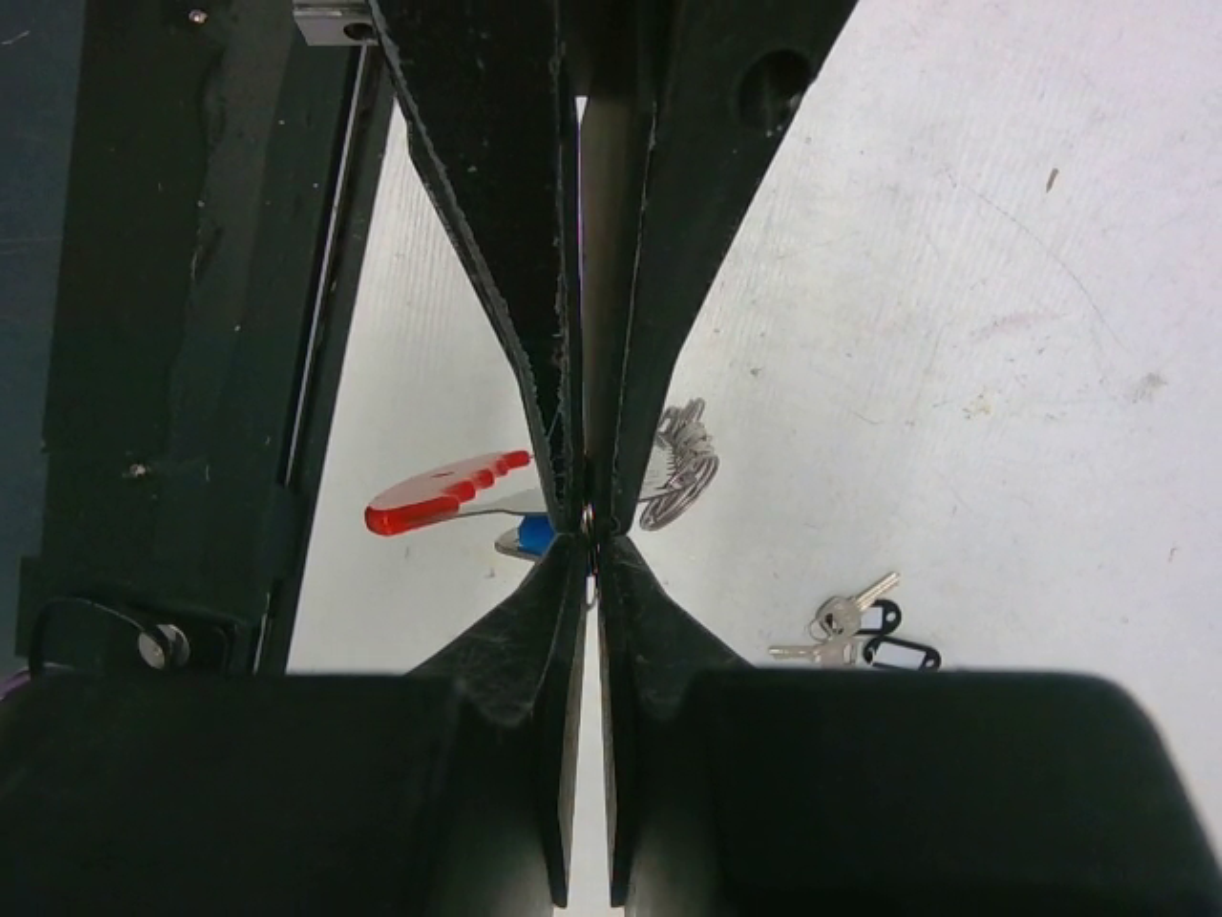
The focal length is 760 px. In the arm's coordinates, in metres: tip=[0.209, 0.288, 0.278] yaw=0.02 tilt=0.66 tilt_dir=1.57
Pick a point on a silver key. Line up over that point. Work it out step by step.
Silver key: at (837, 619)
Where the gripper would land: (590, 387)
Error right in the picture ≈ 0.146 m
Error up in the picture ≈ -0.137 m
Picture right, in the arm's axes = (cos(yaw), sin(yaw)) = (cos(0.02), sin(0.02)) = (1.000, 0.020)
Picture up, in the arm's axes = (-sin(yaw), cos(yaw)) = (-0.020, 1.000)
Move = error right × picture right + error up × picture up = 0.146 × (1.000, 0.020) + (-0.137) × (-0.020, 1.000) = (0.149, -0.134) m
New position = tip + move = (0.209, 0.288) + (0.149, -0.134) = (0.358, 0.154) m
Length of the move = √(0.149² + (-0.134)²) = 0.200 m
Lined up before moving (within 0.02 m)? 0.200 ≥ 0.02, so no
